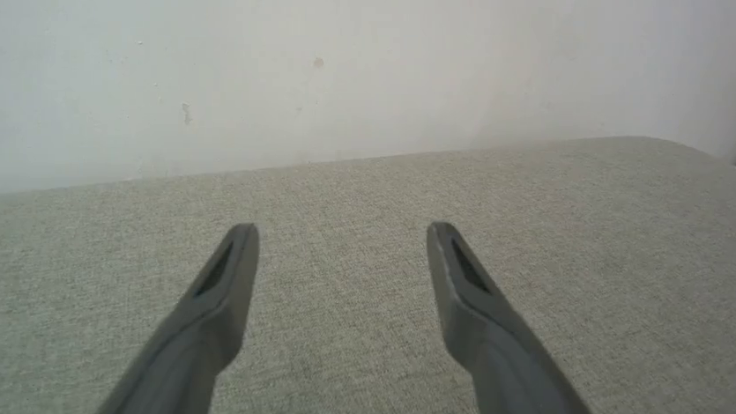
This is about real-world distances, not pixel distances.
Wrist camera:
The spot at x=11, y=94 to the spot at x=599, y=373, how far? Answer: 43.4 centimetres
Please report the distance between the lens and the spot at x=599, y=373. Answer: 18.3 centimetres
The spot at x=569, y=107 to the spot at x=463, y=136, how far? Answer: 16.4 centimetres
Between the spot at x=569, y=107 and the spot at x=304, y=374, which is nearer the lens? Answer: the spot at x=304, y=374
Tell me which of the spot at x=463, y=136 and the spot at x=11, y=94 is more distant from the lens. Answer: the spot at x=463, y=136
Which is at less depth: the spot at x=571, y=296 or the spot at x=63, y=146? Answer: the spot at x=571, y=296
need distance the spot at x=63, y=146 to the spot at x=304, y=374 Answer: 33.2 centimetres
